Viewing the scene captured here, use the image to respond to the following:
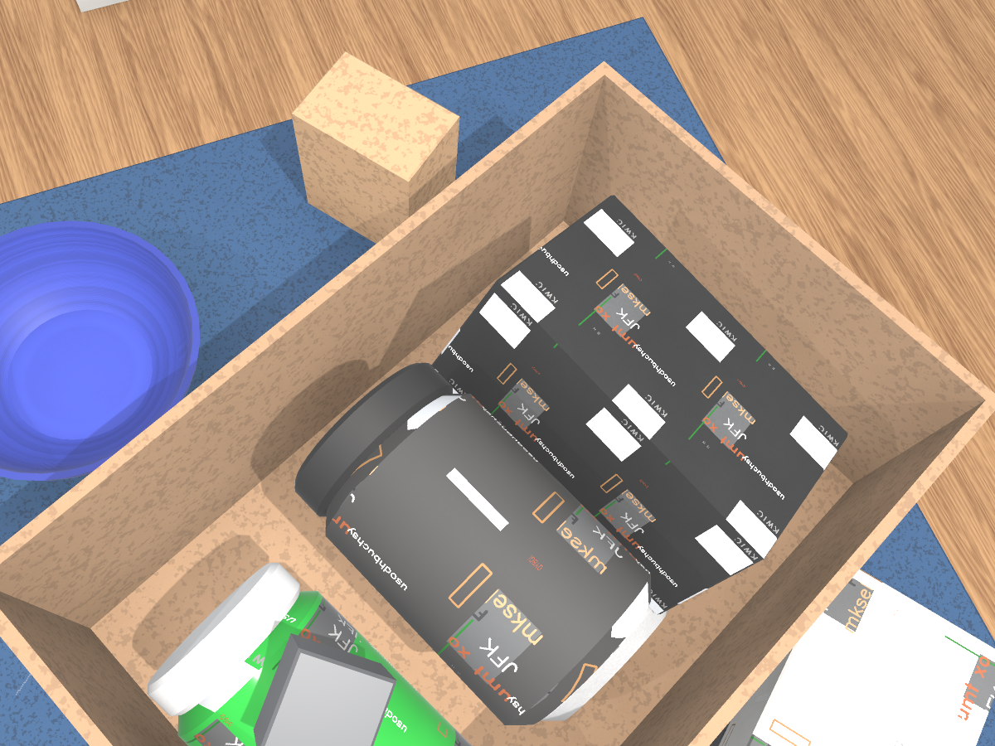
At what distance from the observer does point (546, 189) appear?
451mm

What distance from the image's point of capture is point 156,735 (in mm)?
365

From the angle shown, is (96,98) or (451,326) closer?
(451,326)

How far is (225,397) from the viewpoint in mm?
351

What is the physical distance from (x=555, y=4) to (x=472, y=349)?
1.37 metres

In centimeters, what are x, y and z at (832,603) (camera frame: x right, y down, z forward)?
(13.0, 8.9, 38.6)

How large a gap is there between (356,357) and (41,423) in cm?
15.1

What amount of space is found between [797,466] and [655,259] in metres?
0.09

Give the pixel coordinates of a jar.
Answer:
(249, 656)

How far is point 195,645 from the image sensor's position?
13.29 inches

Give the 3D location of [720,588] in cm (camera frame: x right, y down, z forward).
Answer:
(10.0, 9.7, 44.7)

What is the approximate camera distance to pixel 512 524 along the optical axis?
30.7cm

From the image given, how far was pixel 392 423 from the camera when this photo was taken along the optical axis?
0.32 metres

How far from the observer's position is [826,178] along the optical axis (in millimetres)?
1512

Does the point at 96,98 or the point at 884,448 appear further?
the point at 96,98

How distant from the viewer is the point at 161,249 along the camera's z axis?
1.605ft

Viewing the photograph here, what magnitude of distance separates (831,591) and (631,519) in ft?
0.23

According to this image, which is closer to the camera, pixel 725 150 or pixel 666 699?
pixel 666 699
